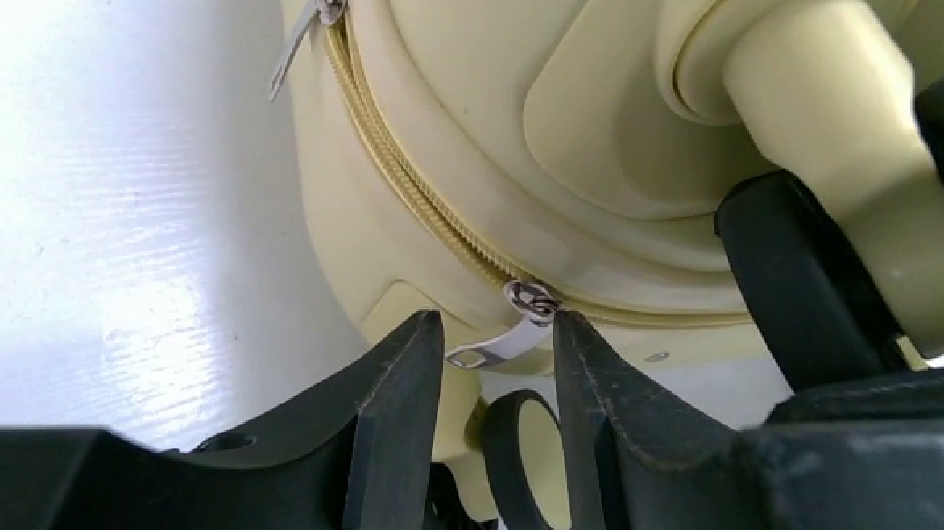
Does the zipper located at (x=327, y=5) lie closer than 100 millimeters to the tips of the claw? Return a boolean.

True

